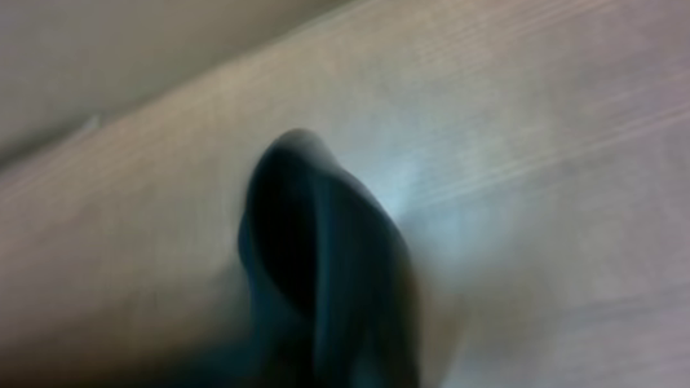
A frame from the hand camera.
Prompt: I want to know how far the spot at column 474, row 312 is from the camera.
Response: 0.269 meters

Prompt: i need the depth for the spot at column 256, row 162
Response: 0.322 meters

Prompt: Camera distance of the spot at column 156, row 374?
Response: 0.309 meters

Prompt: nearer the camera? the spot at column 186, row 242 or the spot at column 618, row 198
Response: the spot at column 618, row 198

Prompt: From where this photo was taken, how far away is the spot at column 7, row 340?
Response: 0.344 meters

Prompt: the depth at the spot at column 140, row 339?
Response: 0.317 meters

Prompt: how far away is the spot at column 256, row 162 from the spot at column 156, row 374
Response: 0.177 meters

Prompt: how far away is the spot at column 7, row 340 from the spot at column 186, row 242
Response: 0.190 meters

